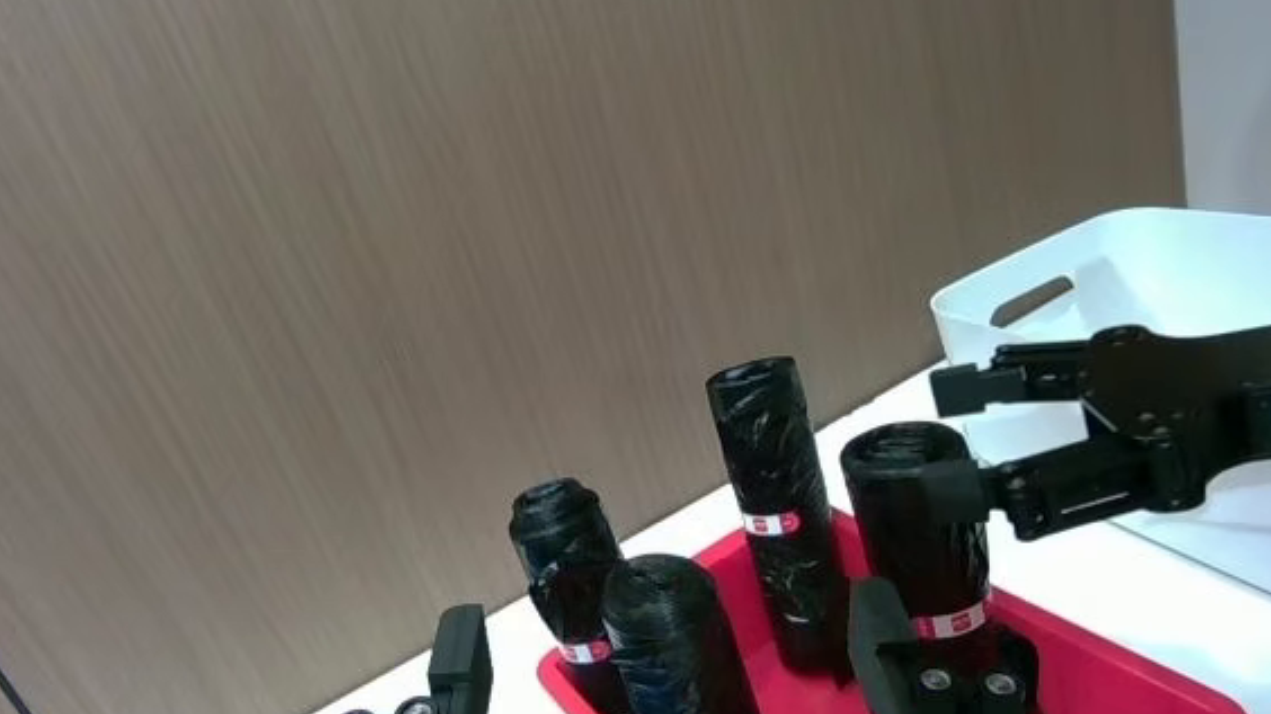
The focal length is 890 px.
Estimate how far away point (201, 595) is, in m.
0.515
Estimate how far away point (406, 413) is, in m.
0.551
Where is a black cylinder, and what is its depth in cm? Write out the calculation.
Location: (677, 656)
Opposite edges: (632, 707), (743, 668)
Size in pixels = √((743 - 632)² + (707 - 668)²) = 118 px
Physical size ≈ 4.1 cm
Depth = focal length · physical size / size in pixels = 890 · 4.1 / 118 = 30.9 cm
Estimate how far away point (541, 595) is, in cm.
38.0
